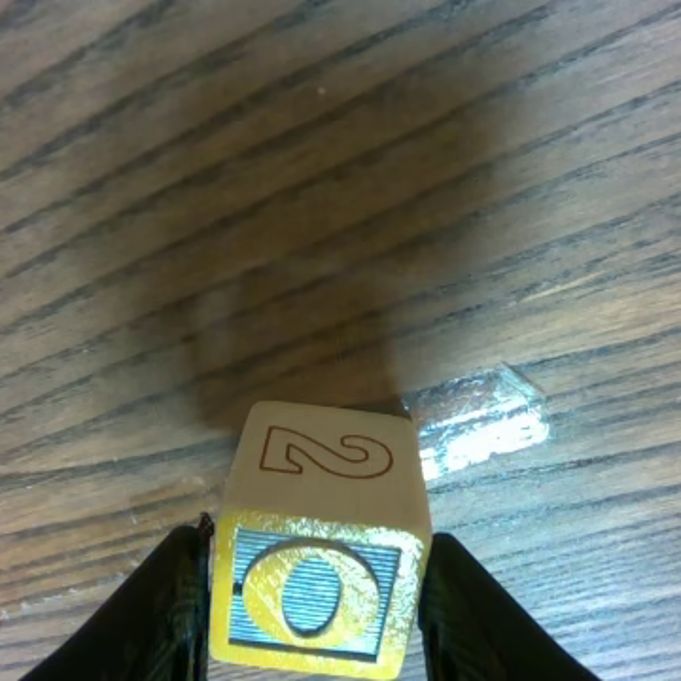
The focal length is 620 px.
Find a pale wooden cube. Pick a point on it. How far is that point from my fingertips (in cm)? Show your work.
Where the fingertips would meet: pixel (328, 563), depth ≈ 9.5 cm
Pale wooden cube: pixel (324, 523), depth ≈ 8.5 cm
Ahead = object depth - fingertip depth = 8.5 - 9.5 = -1.0 cm
Right of the fingertips ≈ -0.1 cm
Down from the fingertips ≈ -0.9 cm
Total distance = sqrt(ahead^2 + right^2 + down^2) = sqrt((-1.0)^2 + (-0.1)^2 + (-0.9)^2) = 1.3 cm
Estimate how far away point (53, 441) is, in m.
0.12
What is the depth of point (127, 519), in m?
0.12
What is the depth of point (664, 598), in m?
0.13
